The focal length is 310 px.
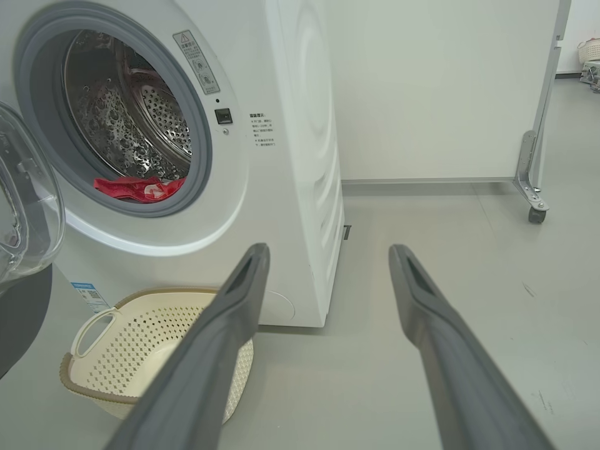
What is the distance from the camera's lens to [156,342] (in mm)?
646

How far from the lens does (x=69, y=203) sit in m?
0.594

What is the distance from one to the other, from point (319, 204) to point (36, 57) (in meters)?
0.489

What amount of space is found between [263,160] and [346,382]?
15.93 inches

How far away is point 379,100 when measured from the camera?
907mm

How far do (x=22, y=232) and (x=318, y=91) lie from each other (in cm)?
51.3

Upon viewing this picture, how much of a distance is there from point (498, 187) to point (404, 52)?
0.556 m

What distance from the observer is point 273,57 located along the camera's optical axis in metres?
0.389

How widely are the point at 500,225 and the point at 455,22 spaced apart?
549 mm

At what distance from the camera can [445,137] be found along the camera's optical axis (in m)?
0.916

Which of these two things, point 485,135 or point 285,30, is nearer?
point 285,30

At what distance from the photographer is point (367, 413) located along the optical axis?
0.467 meters

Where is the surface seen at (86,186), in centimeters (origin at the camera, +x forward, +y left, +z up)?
(57.0, 38.5, 6.9)

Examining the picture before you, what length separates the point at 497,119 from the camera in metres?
0.863

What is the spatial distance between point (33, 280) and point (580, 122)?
2.142 metres

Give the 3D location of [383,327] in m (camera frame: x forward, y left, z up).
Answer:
(0.611, -0.172, -0.212)

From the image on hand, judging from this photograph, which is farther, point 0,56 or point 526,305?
point 526,305

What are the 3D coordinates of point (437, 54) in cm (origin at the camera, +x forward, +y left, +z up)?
(82.2, -36.5, 45.4)

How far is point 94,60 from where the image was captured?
572 mm

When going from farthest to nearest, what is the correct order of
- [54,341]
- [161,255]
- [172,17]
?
[54,341], [161,255], [172,17]

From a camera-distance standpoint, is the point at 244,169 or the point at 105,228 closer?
the point at 244,169

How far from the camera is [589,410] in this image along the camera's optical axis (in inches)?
15.81

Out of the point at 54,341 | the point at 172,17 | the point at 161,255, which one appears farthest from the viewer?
the point at 54,341
